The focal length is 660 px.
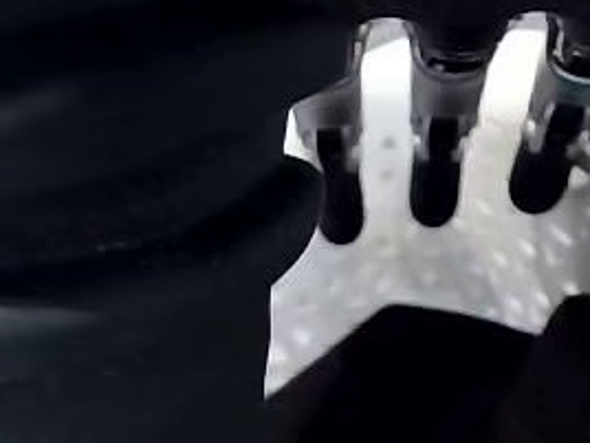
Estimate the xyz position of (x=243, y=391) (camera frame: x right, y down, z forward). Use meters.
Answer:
(-0.005, 0.017, 0.068)

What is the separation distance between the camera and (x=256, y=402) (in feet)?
0.230

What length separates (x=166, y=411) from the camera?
0.206 feet

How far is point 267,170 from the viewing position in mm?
63

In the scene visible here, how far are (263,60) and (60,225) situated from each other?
2.0 cm

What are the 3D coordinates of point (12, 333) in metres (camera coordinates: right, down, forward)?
(-0.021, 0.009, 0.055)

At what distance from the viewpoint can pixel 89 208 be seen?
0.177 feet

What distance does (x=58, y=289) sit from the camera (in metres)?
0.055

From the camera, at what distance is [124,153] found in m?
0.052

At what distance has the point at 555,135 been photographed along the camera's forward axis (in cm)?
13.7

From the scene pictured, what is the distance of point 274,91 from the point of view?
59mm

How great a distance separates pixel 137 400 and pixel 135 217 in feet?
0.056

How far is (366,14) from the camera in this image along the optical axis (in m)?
0.082

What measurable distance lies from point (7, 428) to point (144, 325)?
0.016 m

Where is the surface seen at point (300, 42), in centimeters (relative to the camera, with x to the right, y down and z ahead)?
(0.1, -1.5, 5.9)

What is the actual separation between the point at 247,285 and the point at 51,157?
0.019 m
